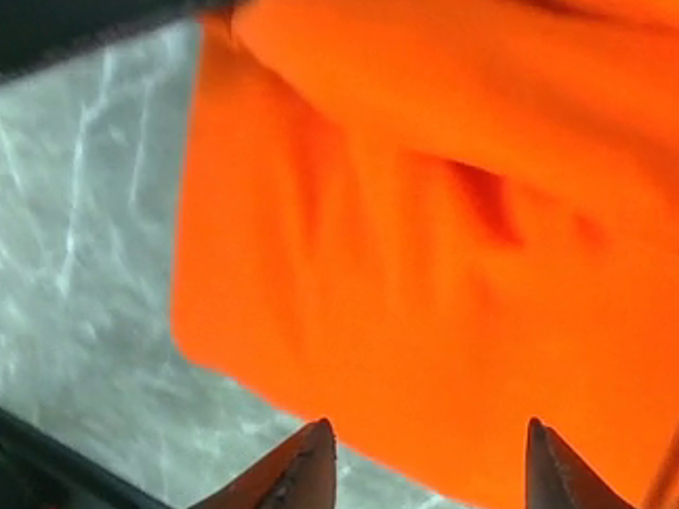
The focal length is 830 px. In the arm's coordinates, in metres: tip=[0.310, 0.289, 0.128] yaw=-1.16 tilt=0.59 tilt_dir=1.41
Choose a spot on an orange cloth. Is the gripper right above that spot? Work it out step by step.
Orange cloth: at (600, 179)
Going straight down, the gripper lands at: (585, 271)
Offset right in the picture ≈ 0.002 m
Offset up in the picture ≈ 0.024 m
Picture right, in the arm's axes = (cos(yaw), sin(yaw)) = (cos(-1.16), sin(-1.16)) = (0.399, -0.917)
Picture up, in the arm's axes = (-sin(yaw), cos(yaw)) = (0.917, 0.399)
Move = offset right × picture right + offset up × picture up = 0.002 × (0.399, -0.917) + 0.024 × (0.917, 0.399) = (0.023, 0.008) m
Target = tip + move = (0.310, 0.289) + (0.023, 0.008) = (0.333, 0.297) m
Distance to move = √(0.023² + 0.008²) = 0.024 m
Lined up (within 0.02 m)? 0.024 ≥ 0.02, so no
